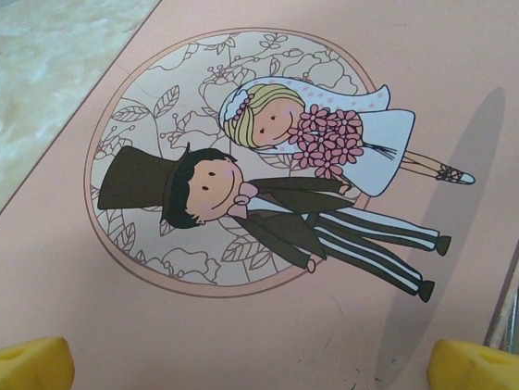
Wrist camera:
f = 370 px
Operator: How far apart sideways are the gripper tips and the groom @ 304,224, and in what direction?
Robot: 1.8 cm to the right
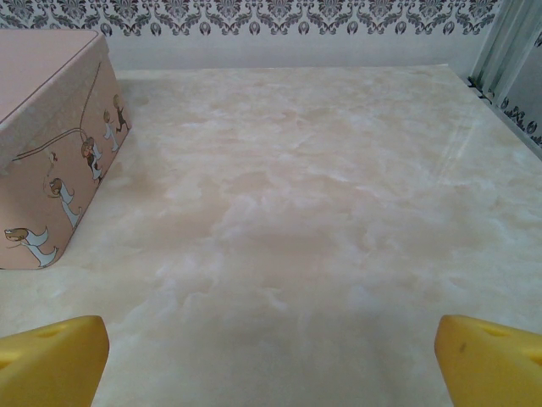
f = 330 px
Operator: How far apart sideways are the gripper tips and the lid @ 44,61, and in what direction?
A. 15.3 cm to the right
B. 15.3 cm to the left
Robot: B
